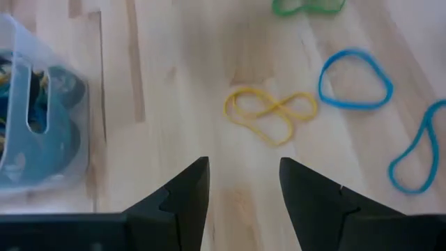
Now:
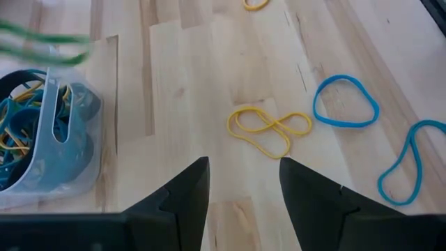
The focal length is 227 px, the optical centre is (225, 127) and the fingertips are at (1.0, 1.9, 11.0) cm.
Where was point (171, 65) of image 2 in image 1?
[160, 42]
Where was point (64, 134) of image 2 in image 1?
[44, 124]
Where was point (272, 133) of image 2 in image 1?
[274, 117]
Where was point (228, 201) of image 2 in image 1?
[226, 191]
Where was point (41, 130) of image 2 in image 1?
[12, 121]
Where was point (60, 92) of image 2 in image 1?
[37, 76]
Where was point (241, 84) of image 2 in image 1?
[238, 62]
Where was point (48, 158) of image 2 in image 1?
[26, 151]
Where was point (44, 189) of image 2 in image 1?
[29, 184]
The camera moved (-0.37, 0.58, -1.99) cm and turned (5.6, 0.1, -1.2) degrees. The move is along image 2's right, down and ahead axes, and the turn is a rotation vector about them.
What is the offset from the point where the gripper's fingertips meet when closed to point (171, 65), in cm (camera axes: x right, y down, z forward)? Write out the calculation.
Same point in image 1: (160, 42)
Lens distortion: small
Corrected for the turn = (160, 42) rotated by (-5.6, -0.1, 1.2) degrees = (163, 65)
Shift in x = 163 - 171 = -8 px, too small to triangulate
Depth by eye ~ 27.1 cm
Right of the camera = (x - centre x) * depth / focal length = (171 - 225) * 27.1 / 227 = -6.4 cm
Down from the camera = (y - centre y) * depth / focal length = (65 - 127) * 27.1 / 227 = -7.4 cm
From the fingertips = (right, down, depth) - fingertips = (-6.4, -7.4, 27.1) - (1.0, 1.9, 11.0) = (-7.4, -9.3, 16.1) cm
Would closing now pinch that exact spot? no
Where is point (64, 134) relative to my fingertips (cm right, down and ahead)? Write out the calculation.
Same point in image 1: (44, 124)
Lens distortion: small
Corrected for the turn = (44, 124) rotated by (-5.6, -0.1, 1.2) degrees = (43, 142)
Shift in x = 43 - 64 = -21 px
Pixels from centre = 43 - 225 = -182 px
Depth = (focal length * move right - pixels from centre * move ahead) / shift = (227 * (-0.37) - (-182) * (-1.99)) / (-21) = (-83.99 - 362.18) / (-21) = -446.17 / (-21) = 21.2 cm
Right of the camera ~ -15.2 cm
Down from the camera ~ 0.7 cm
From the fingertips = (right, down, depth) - fingertips = (-15.2, 0.7, 21.2) - (1.0, 1.9, 11.0) = (-16.2, -1.2, 10.2) cm
Would closing now pinch that exact spot? no
